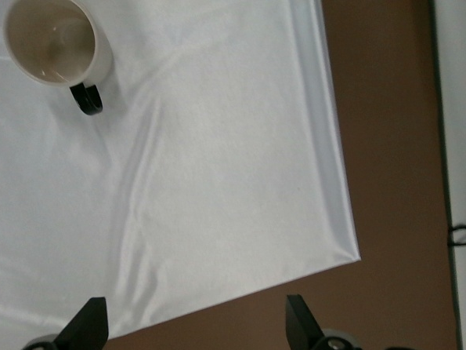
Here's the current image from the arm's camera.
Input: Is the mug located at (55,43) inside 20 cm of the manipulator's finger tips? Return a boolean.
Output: false
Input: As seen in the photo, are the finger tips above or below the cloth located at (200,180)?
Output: In the photo, the finger tips are below the cloth located at (200,180).
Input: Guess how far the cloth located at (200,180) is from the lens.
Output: It's 45.4 cm away.
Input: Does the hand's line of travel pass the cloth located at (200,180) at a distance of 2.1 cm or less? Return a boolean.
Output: false
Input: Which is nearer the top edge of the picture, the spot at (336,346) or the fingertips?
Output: The fingertips are closer to the top edge than the spot at (336,346).
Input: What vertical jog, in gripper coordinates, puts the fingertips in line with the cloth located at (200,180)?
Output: Go 3.9 cm up.
